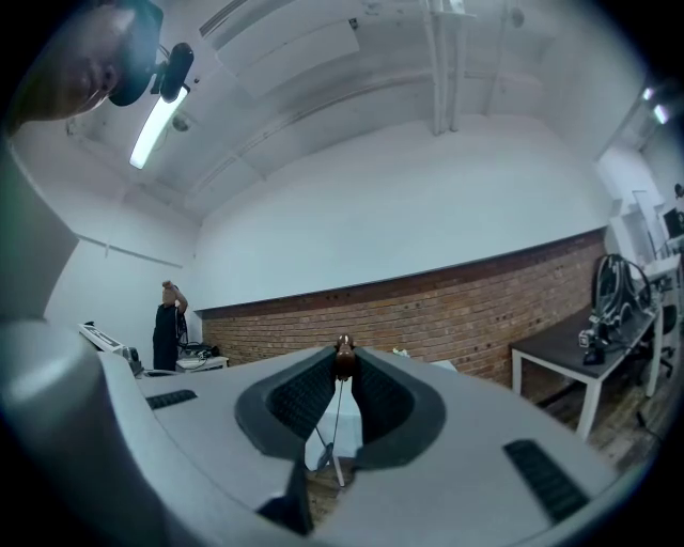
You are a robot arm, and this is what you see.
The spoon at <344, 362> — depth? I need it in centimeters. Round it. 9
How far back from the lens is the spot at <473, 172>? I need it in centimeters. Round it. 100
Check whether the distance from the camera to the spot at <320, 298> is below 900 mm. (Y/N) N.
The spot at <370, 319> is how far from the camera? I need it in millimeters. 1224
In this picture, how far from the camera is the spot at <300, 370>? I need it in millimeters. 66
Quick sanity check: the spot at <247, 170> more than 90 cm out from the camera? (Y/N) Y.
